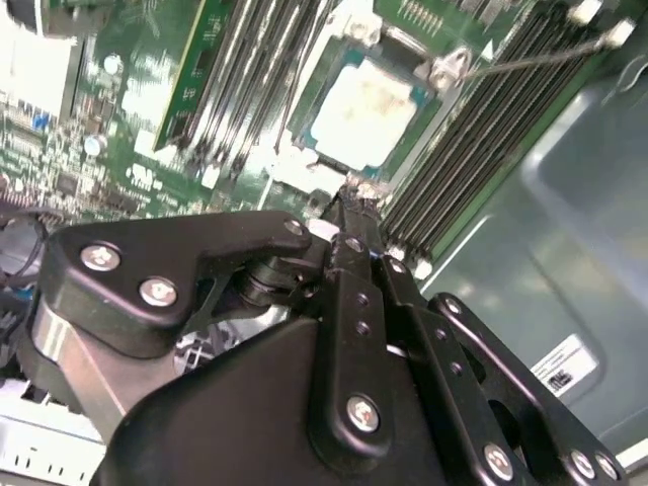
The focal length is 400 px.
Estimate depth: the cpu at (367,101).
From the lens, the cpu at (367,101) is about 0.198 metres away.
Estimate the distance from the camera to the thin lever rod at (533,59).
The estimated depth of the thin lever rod at (533,59) from the camera is 0.192 metres.
Identify the one closer to the camera: the spot at pixel (464,297) or the spot at pixel (312,254).
Comparing the spot at pixel (464,297) and the spot at pixel (312,254), the smaller distance from the camera belongs to the spot at pixel (312,254).
In terms of depth, which comes first from the camera: the spot at pixel (362,262) or the spot at pixel (511,15)?
Of the spot at pixel (362,262) and the spot at pixel (511,15), nearest the camera position is the spot at pixel (362,262).
